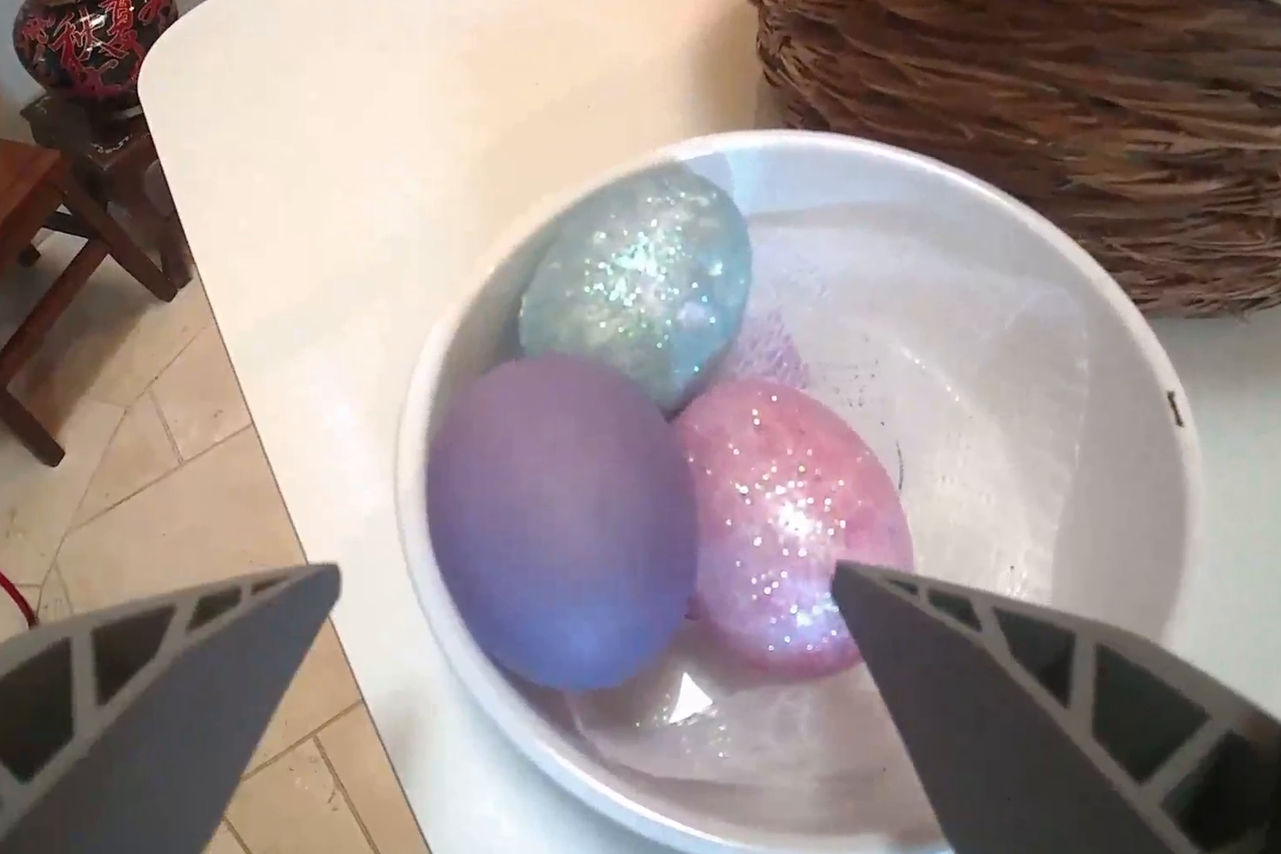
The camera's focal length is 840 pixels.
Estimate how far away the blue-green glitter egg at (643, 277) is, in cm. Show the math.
Actual span ≈ 3.9 cm
Opposite edges: (552, 240), (742, 317)
Span in pixels = √((742 − 552)² + (317 − 240)²) = 205 px
Distance from the camera = focal length × actual span ÷ span in pixels = 840 × 3.9 ÷ 205 = 16.0 cm
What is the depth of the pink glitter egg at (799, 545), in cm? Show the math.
Actual span ≈ 4.9 cm
Opposite edges: (782, 381), (814, 676)
Span in pixels = √((814 − 782)² + (676 − 381)²) = 297 px
Distance from the camera = focal length × actual span ÷ span in pixels = 840 × 4.9 ÷ 297 = 13.9 cm
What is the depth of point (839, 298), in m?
0.192
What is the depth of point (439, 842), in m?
0.153
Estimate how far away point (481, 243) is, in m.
0.237
